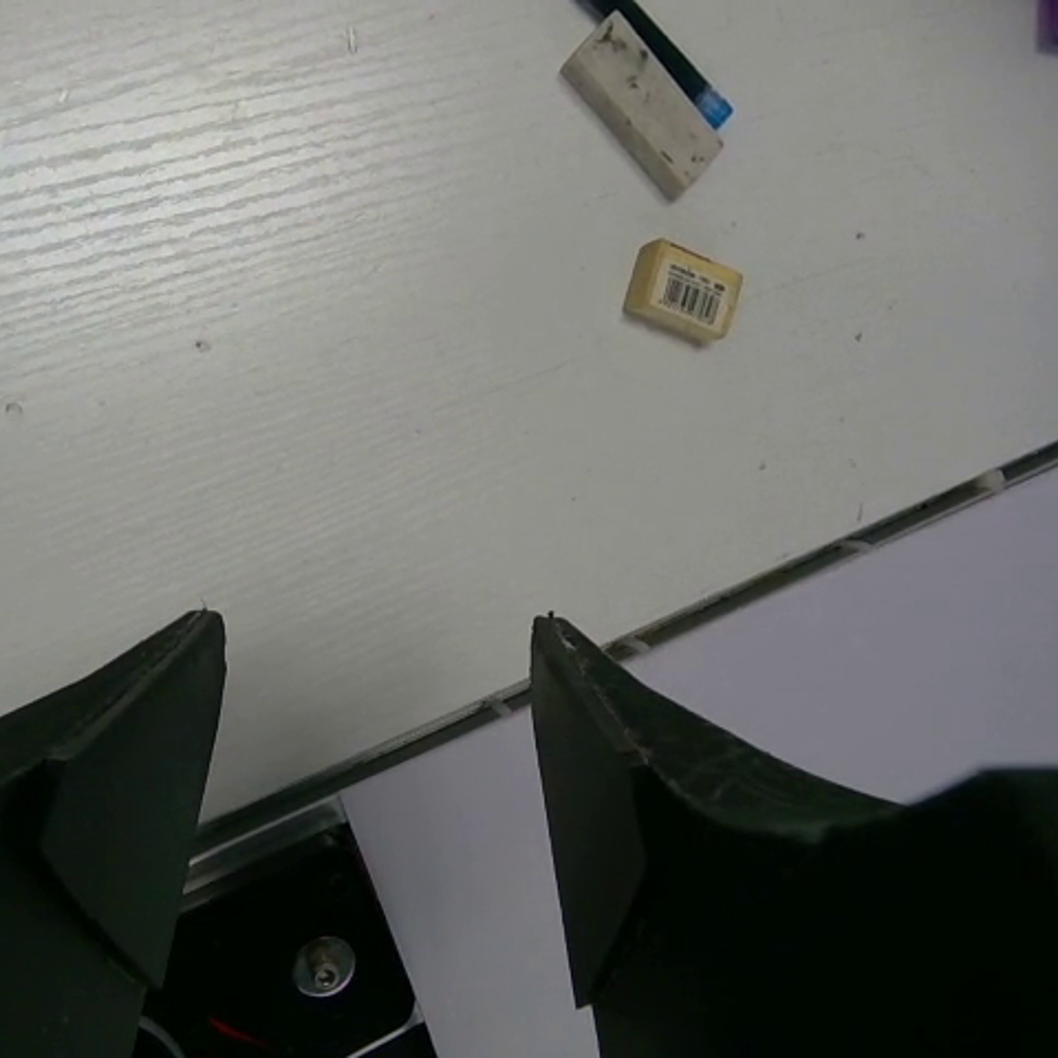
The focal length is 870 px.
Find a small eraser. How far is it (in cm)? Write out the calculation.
Location: (613, 71)
Edges: (613, 131), (673, 79)
Apparent size = sqrt((673 - 613)^2 + (131 - 79)^2) = 79 px
True size ≈ 2.4 cm
Distance = focal length * true size / apparent size = 870 * 2.4 / 79 = 26.4 cm
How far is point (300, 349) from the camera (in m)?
0.254
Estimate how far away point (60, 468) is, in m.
0.240
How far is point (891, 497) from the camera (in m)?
0.318
